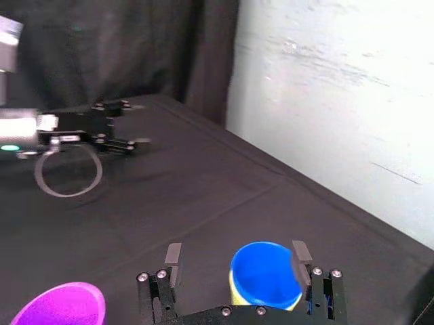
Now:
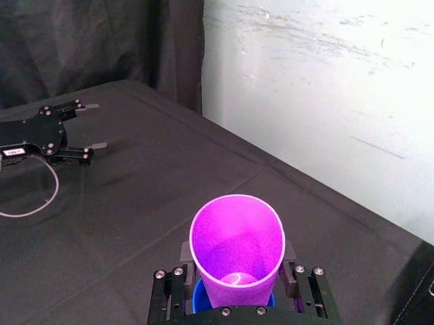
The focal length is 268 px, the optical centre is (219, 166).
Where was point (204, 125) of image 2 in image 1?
[229, 138]
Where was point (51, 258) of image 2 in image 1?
[88, 238]
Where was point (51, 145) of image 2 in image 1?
[101, 135]
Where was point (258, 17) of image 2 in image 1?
[285, 47]
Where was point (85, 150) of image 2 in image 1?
[131, 143]
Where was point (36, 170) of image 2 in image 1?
[77, 163]
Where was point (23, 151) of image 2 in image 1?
[76, 138]
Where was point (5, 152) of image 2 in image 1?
[62, 137]
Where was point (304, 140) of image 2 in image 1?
[321, 163]
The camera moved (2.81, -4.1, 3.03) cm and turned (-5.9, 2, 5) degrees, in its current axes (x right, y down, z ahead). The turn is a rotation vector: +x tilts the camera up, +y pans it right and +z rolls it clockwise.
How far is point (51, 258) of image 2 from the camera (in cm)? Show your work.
Same point in image 1: (88, 238)
Lens distortion: small
Without the rotation = (88, 238) rotated by (5.9, -2, -5) degrees = (85, 221)
Parallax in y = 221 - 258 = -37 px
Pixels from centre = 221 - 166 = 55 px
Depth = (focal length * move down - pixels from centre * move ahead) / parallax = (268 * (-4.1) - 55 * 3.03) / (-37) = (-1098.8 - 166.65) / (-37) = -1265.45 / (-37) = 34.2 cm
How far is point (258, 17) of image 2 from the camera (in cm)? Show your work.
Same point in image 1: (285, 47)
Lens distortion: small
Without the rotation = (285, 47) rotated by (5.9, -2, -5) degrees = (266, 8)
Parallax in y = 8 - 17 = -9 px, too small to triangulate
Depth by eye ~ 71.5 cm
